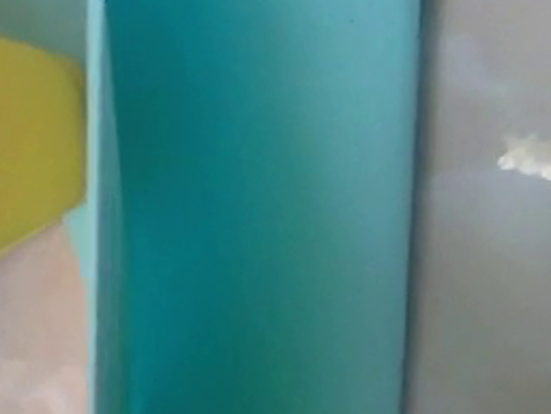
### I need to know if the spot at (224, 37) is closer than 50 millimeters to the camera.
nope

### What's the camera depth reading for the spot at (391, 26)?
80 millimeters

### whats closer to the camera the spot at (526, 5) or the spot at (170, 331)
the spot at (526, 5)

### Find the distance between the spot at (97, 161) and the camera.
75 millimeters

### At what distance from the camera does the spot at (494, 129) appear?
76 millimeters

